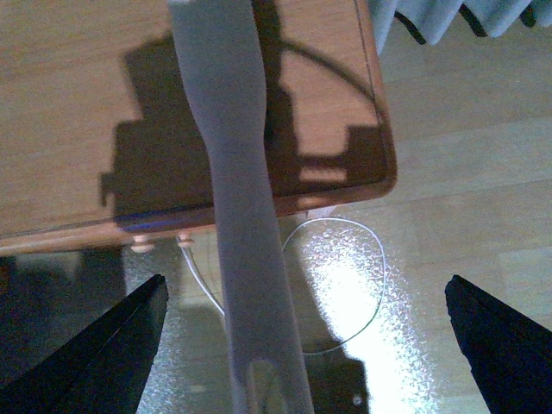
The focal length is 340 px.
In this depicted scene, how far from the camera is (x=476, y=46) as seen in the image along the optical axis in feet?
2.324

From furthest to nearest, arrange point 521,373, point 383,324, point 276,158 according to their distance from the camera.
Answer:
point 383,324
point 276,158
point 521,373

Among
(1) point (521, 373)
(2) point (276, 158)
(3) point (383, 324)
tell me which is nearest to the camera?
(1) point (521, 373)

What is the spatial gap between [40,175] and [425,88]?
71.3 centimetres

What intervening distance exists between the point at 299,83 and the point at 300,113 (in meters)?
0.019

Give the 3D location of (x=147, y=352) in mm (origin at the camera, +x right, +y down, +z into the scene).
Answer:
(-33, 37, 89)

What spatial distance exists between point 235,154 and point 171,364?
68.2 centimetres

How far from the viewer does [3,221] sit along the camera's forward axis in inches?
8.38

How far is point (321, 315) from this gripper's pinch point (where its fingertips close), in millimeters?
605

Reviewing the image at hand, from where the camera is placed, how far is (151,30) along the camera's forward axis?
21.7 centimetres

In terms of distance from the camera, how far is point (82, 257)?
73.9 centimetres

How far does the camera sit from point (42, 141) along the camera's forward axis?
21.7cm

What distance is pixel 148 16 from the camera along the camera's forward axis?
0.218 metres

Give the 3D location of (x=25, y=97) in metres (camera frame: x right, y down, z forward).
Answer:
(-0.163, -0.074, 0.222)

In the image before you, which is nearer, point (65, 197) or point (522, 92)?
point (65, 197)

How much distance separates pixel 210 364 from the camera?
0.696m

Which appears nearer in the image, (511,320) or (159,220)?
(511,320)

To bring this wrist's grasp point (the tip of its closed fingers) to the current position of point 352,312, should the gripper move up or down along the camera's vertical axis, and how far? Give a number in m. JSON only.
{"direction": "down", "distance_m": 0.174}

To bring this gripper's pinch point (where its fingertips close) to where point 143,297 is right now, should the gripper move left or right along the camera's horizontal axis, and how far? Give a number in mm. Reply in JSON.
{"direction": "left", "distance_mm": 42}

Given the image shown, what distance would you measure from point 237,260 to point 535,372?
0.088 meters

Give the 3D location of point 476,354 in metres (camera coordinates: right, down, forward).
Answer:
(0.052, 0.037, 0.087)

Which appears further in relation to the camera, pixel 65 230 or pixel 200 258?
pixel 200 258

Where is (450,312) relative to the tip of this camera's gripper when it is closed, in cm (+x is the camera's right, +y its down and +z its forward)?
(4.4, 0.7, 0.0)

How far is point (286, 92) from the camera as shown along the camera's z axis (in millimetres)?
207

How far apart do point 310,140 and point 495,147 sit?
64.2 centimetres

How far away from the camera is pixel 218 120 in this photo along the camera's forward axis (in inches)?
5.84

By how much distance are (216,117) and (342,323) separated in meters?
0.598
